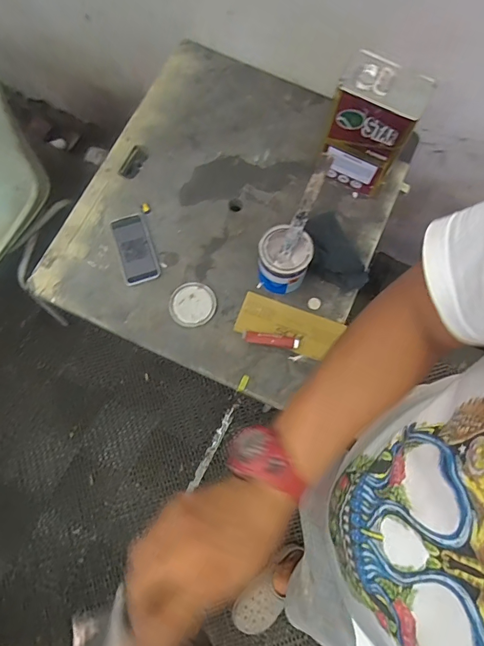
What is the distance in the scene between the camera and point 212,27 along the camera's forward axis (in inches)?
41.47

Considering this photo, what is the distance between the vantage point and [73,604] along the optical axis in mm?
1302

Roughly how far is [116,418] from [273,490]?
1209mm

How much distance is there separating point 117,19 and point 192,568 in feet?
4.880

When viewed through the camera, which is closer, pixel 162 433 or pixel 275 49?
pixel 275 49

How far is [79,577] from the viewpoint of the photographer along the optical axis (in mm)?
1323

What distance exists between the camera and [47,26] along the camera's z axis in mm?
1380

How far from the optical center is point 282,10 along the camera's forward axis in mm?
923

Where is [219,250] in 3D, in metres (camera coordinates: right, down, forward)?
(-0.052, -0.167, 0.925)

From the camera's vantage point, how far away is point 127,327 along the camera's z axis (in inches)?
34.55

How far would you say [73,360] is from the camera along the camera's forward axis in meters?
1.497

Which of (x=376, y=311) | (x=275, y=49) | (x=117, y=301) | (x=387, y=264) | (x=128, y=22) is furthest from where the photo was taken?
(x=387, y=264)

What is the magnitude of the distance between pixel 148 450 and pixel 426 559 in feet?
4.125

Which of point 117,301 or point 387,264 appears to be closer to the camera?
point 117,301

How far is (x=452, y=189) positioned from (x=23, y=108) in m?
1.894

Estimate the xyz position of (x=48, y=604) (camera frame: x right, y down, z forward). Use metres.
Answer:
(-0.626, 0.910, 1.304)

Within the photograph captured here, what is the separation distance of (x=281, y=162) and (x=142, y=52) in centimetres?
69.4

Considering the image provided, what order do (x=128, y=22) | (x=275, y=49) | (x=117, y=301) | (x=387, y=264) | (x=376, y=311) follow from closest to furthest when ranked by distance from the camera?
(x=376, y=311) → (x=117, y=301) → (x=275, y=49) → (x=128, y=22) → (x=387, y=264)

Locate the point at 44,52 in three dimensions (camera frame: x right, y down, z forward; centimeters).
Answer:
(-73.0, -100.1, 149.1)

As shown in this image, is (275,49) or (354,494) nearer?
(354,494)

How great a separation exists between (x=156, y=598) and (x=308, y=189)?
2.159 feet

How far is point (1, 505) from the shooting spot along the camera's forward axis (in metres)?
1.387

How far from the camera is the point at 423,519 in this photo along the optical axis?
30.7cm
